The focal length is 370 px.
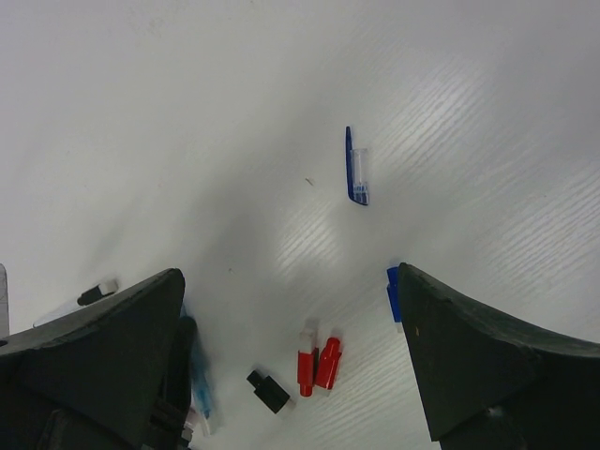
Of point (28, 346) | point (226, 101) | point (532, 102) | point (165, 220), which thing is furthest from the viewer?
point (165, 220)

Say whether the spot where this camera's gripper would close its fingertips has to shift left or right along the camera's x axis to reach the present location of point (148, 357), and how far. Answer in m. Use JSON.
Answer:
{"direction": "left", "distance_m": 0.043}

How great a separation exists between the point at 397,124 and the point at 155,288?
0.173 metres

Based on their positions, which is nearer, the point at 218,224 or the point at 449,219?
the point at 449,219

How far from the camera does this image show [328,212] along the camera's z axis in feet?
0.815

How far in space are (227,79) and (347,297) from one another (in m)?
0.174

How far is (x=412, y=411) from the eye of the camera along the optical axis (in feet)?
0.801

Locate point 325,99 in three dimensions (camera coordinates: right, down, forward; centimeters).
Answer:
(1.6, -8.3, 24.1)

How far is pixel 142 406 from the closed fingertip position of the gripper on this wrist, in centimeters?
6.7

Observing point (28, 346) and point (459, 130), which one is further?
point (459, 130)

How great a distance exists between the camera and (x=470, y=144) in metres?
0.216

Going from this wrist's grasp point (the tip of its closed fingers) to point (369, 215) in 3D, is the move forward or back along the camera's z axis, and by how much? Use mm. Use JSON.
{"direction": "forward", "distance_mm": 91}

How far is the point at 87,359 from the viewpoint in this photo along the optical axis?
0.083 meters

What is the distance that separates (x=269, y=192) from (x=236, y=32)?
11.4 cm

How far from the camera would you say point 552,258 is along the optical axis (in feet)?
0.685

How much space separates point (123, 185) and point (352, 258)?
0.642 feet

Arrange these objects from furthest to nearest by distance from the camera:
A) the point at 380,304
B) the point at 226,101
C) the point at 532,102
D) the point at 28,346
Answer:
the point at 226,101, the point at 380,304, the point at 532,102, the point at 28,346

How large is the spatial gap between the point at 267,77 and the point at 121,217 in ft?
0.546

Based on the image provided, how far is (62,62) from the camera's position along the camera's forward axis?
0.309 m

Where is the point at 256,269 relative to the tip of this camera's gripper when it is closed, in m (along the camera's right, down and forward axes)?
(-0.028, 0.011, 0.121)

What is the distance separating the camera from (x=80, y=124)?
12.20 inches

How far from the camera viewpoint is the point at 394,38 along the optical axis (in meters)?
0.224

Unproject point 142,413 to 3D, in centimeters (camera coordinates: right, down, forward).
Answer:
(-4.8, 5.6, 11.1)

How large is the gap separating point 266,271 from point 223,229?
0.045 m

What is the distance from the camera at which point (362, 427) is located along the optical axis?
257mm

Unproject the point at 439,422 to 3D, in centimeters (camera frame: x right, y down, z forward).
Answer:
(3.9, 5.5, 10.4)

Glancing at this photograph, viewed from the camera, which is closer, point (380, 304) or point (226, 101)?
point (380, 304)
